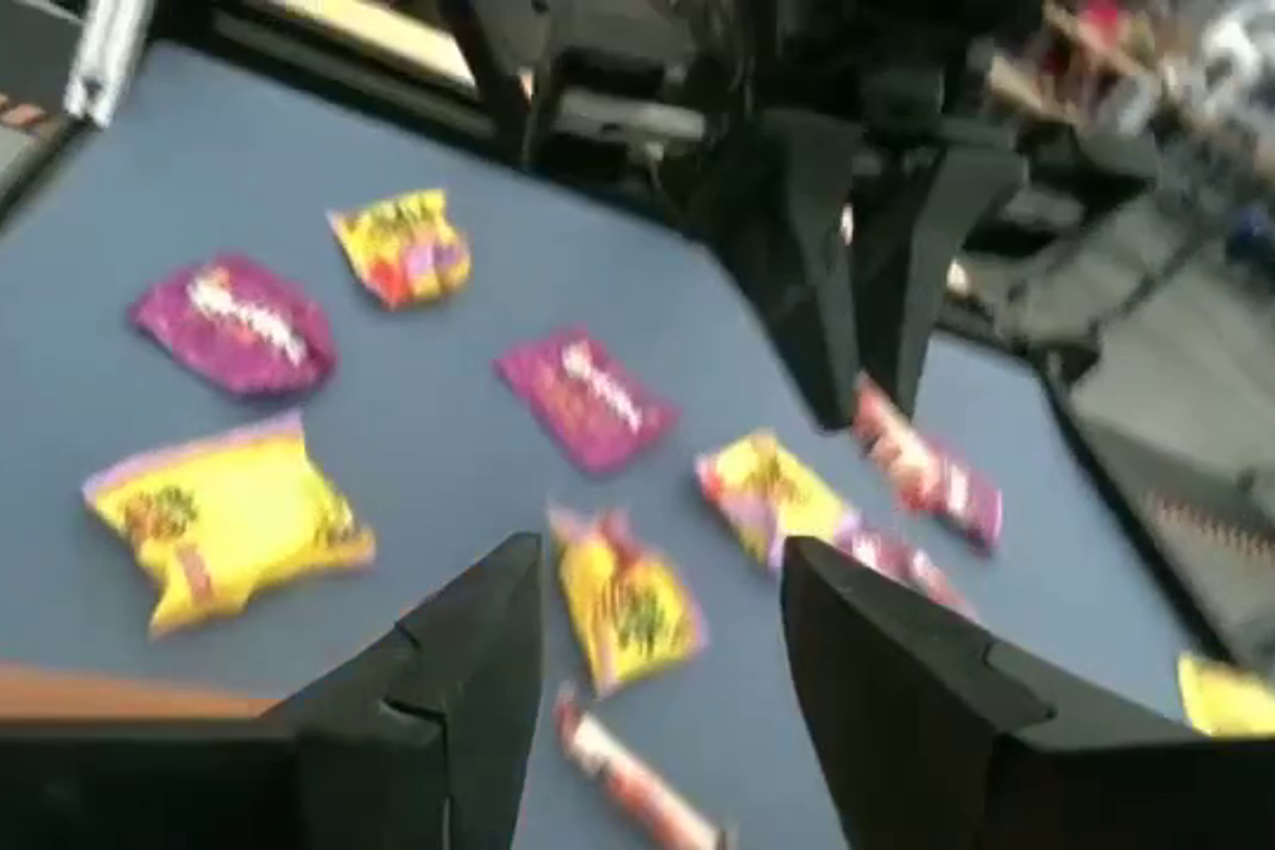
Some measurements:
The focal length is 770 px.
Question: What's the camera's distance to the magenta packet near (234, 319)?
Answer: Maybe 13.0 inches.

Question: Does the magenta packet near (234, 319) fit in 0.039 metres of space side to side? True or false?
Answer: false

